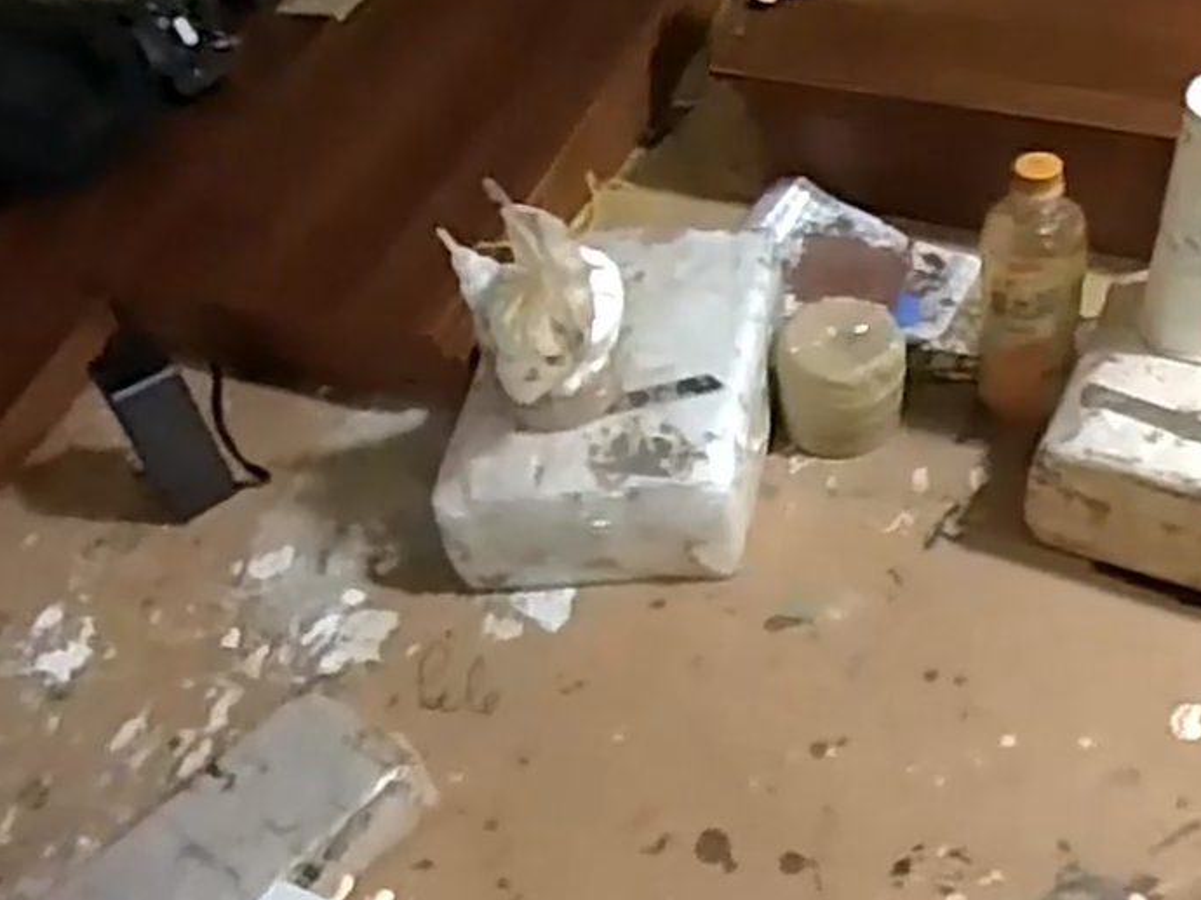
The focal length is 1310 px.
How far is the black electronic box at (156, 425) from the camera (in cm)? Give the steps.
Opposite edges: (112, 335), (206, 512)
True span ≈ 13.8 cm
Apparent span = √((206 − 112)² + (512 − 335)²) = 200 px
Depth = focal length × true span / apparent span = 1310 × 13.8 / 200 = 90.4 cm
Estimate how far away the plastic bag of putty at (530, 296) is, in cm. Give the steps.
Opposite edges: (438, 228), (594, 379)
True span ≈ 13.3 cm
Apparent span = √((594 − 438)² + (379 − 228)²) = 217 px
Depth = focal length × true span / apparent span = 1310 × 13.3 / 217 = 80.3 cm
